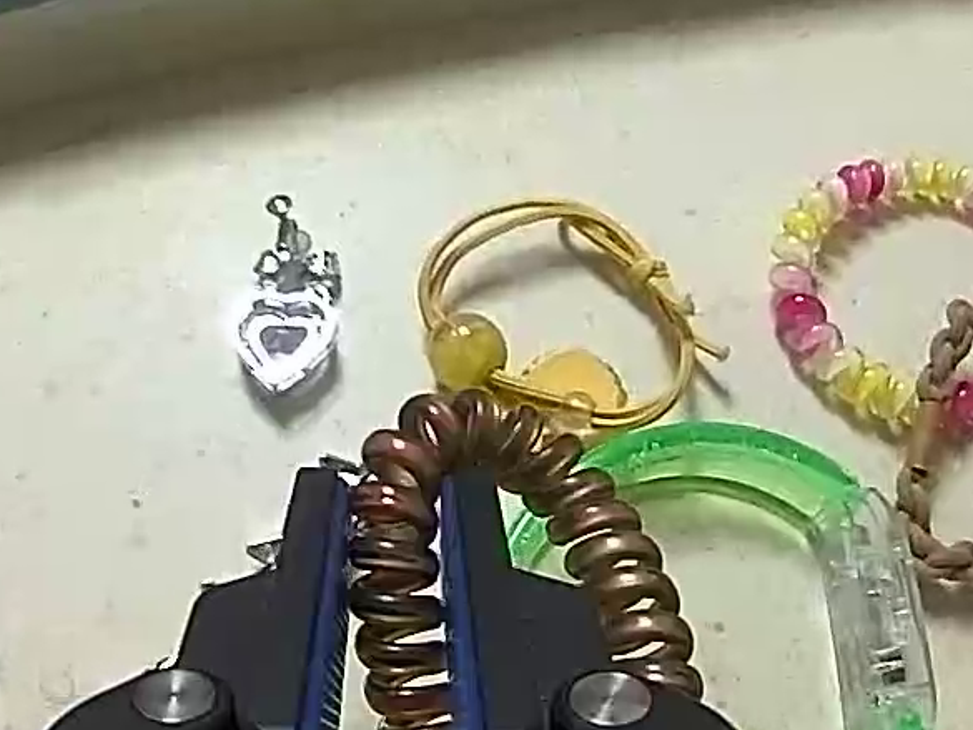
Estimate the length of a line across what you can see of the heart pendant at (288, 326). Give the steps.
Real size ≈ 3.7 cm
Endpoints: (288, 197), (288, 399)
Apparent size = 399 - 197 = 202 px
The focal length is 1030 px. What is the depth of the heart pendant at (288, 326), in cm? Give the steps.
Depth = focal length · real size / apparent size = 1030 · 3.7 / 202 = 18.9 cm
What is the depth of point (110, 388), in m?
0.18
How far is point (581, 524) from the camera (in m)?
0.12
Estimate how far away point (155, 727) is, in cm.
7.2
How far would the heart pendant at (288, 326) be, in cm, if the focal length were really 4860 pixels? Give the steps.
Depth = focal length · real size / apparent size = 4860 · 3.7 / 202 = 89.0 cm
